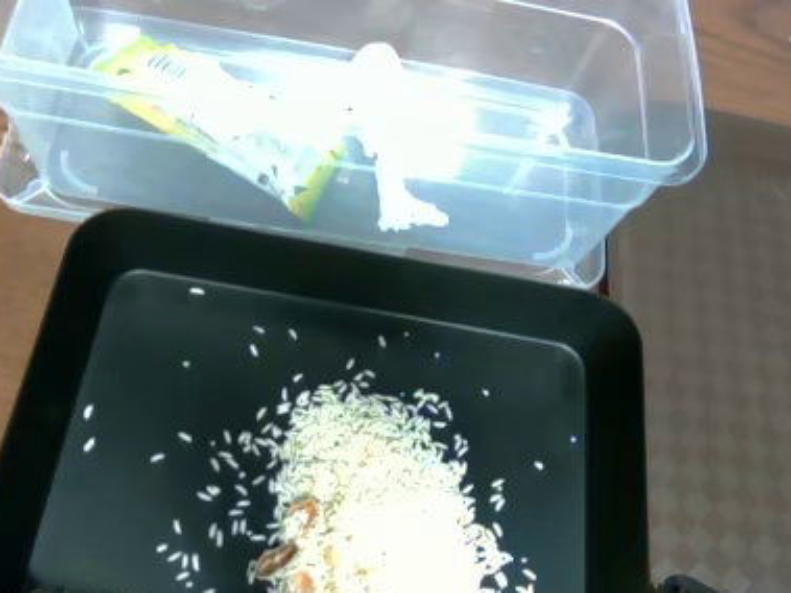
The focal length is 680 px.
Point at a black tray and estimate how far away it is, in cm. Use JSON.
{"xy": [535, 343], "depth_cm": 35.7}
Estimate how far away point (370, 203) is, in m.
0.325
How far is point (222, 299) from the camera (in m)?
0.341
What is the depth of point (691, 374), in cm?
36.4
